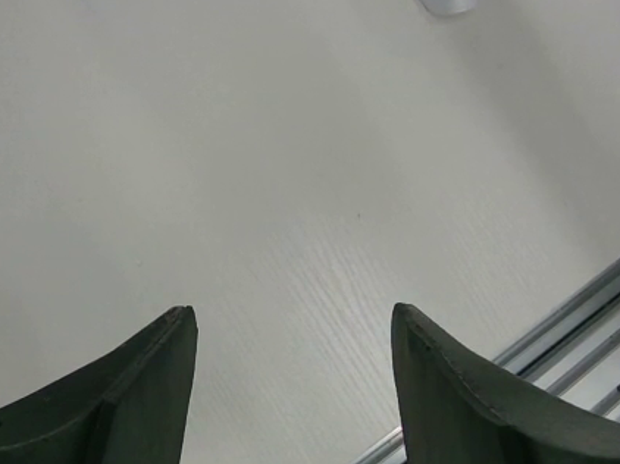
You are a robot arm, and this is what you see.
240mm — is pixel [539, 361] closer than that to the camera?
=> No.
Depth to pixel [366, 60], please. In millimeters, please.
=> Estimated at 416mm.
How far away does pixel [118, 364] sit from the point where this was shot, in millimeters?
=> Roughly 100mm.
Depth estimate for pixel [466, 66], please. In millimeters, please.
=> The camera is 440mm from pixel [466, 66].
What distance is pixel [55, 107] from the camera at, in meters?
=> About 0.34m.
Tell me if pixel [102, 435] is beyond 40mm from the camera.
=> Yes.
